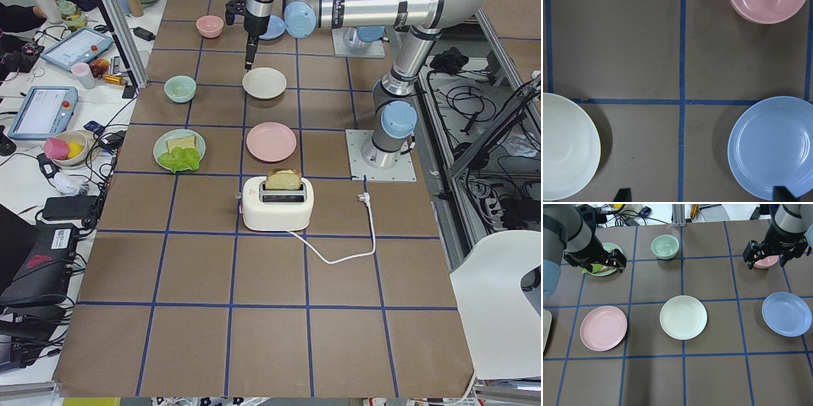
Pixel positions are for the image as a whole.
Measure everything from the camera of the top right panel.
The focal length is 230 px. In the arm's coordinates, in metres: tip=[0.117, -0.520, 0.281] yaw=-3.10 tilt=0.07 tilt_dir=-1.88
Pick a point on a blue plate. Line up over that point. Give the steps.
Blue plate: pixel (779, 146)
Where the gripper would land: (686, 132)
Error right in the picture ≈ 0.182 m
Error up in the picture ≈ -0.034 m
Picture right, in the arm's axes = (cos(yaw), sin(yaw)) = (cos(-3.10), sin(-3.10)) = (-0.999, -0.042)
Picture up, in the arm's axes = (-sin(yaw), cos(yaw)) = (0.042, -0.999)
Move = error right · picture right + error up · picture up = 0.182 · (-0.999, -0.042) + (-0.034) · (0.042, -0.999) = (-0.183, 0.026) m
Target = tip + move = (0.117, -0.520) + (-0.183, 0.026) = (-0.066, -0.494) m
Distance to move = √((-0.183)² + 0.026²) = 0.185 m
Lined up before the move (within 0.02 m)? 0.185 ≥ 0.02, so no
